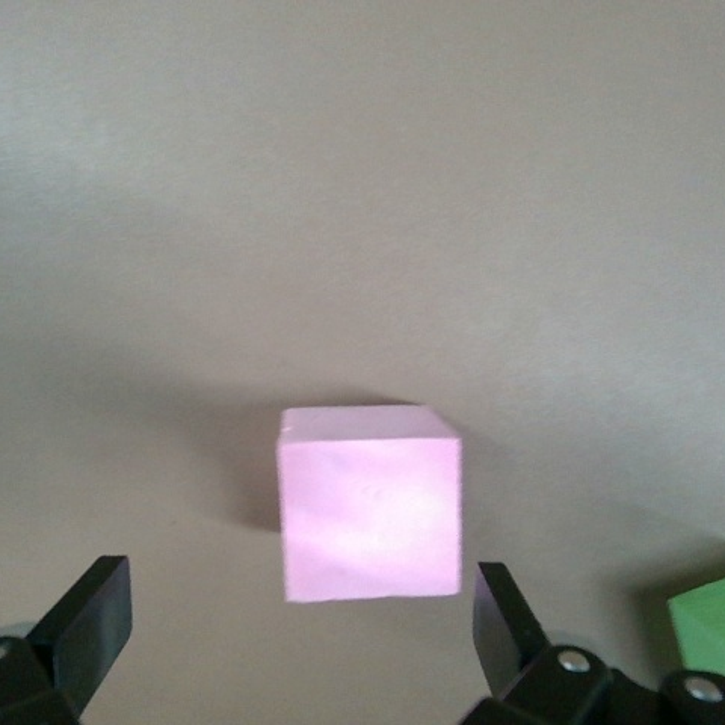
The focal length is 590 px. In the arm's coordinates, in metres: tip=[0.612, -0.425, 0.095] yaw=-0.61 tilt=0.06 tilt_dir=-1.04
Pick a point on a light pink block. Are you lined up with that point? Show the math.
Light pink block: pixel (369, 503)
Going straight down, the gripper lands at: (304, 536)
Gap right in the image ≈ 0.023 m
Gap up in the image ≈ 0.011 m
Image right, in the arm's axes = (cos(yaw), sin(yaw)) = (cos(-0.61), sin(-0.61)) = (0.820, -0.573)
Image up, in the arm's axes = (-sin(yaw), cos(yaw)) = (0.573, 0.820)
Move = gap right * image right + gap up * image up = 0.023 * (0.820, -0.573) + 0.011 * (0.573, 0.820) = (0.025, -0.004) m
Target = tip + move = (0.612, -0.425) + (0.025, -0.004) = (0.637, -0.429) m
Distance to move = sqrt(0.025^2 + (-0.004)^2) = 0.025 m
Lined up (within 0.02 m)? 0.025 >= 0.02, so no
